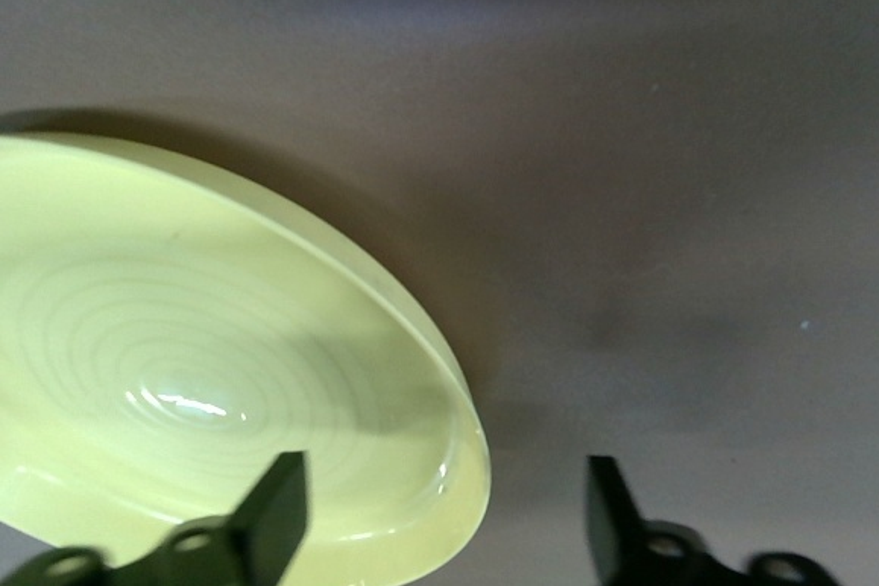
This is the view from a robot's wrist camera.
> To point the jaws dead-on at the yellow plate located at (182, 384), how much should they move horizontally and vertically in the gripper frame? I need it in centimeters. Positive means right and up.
(-7.9, 2.3)
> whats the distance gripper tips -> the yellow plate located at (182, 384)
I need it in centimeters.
8.3
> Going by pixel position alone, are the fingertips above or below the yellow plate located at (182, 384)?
below
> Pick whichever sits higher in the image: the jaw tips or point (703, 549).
the jaw tips
